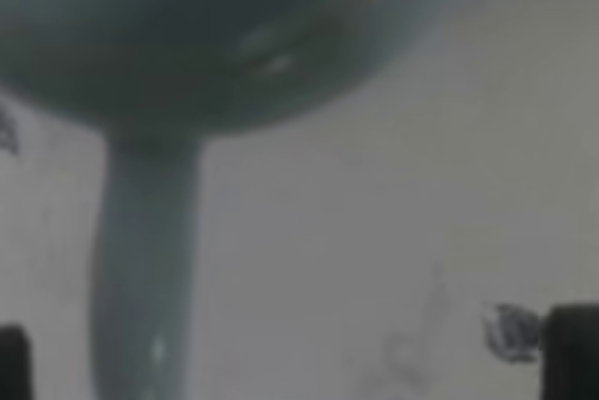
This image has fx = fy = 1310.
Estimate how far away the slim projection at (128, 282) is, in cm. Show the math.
Actual size ≈ 1.6 cm
Endpoints: (89, 279), (190, 287)
Apparent size = √((190 - 89)² + (287 - 279)²) = 101 px
Depth = focal length × actual size / apparent size = 1310 × 1.6 / 101 = 20.8 cm
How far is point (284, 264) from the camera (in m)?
0.199
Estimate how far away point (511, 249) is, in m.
0.196
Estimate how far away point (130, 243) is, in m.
0.199
